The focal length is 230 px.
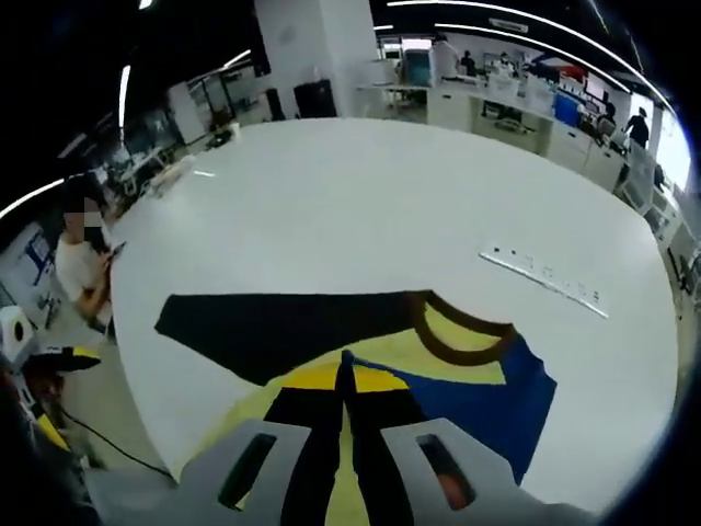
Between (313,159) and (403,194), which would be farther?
(313,159)

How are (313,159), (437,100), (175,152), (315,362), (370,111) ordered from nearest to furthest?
(315,362), (313,159), (437,100), (370,111), (175,152)

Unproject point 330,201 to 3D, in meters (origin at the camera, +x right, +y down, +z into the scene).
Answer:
(-0.033, -0.132, 0.475)

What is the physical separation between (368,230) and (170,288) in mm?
429

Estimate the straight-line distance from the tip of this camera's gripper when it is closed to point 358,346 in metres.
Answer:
0.14

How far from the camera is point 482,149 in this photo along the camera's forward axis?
0.56 meters

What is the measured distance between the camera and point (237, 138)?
1.12 meters

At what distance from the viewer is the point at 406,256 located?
346mm

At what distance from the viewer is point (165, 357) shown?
0.29 m

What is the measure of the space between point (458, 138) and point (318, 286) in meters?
0.68

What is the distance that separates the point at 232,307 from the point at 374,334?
8.77 inches

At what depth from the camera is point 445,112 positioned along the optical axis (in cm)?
161.1

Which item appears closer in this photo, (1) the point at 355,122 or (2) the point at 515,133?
(1) the point at 355,122

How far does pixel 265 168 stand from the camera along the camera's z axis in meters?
0.67

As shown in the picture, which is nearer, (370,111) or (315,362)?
(315,362)

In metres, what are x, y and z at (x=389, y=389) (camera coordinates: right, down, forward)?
(0.017, 0.048, 0.079)

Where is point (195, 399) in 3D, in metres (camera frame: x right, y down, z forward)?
(-0.216, 0.194, 0.239)

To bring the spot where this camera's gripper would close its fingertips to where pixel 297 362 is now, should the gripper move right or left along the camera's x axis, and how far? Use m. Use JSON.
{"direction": "left", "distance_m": 0.071}

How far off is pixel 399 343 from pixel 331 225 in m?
0.25

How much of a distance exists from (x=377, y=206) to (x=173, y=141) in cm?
624.7

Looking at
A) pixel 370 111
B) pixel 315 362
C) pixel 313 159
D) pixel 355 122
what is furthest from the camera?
pixel 370 111

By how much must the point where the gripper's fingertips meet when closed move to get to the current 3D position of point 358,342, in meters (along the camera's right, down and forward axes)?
(0.004, 0.038, 0.138)

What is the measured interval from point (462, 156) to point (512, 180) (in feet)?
0.53

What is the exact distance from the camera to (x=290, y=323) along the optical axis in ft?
0.98

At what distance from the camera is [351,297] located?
0.31 meters

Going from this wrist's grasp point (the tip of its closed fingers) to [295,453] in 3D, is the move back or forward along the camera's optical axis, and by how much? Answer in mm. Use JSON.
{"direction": "back", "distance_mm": 84}

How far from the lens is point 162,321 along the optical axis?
0.34 metres
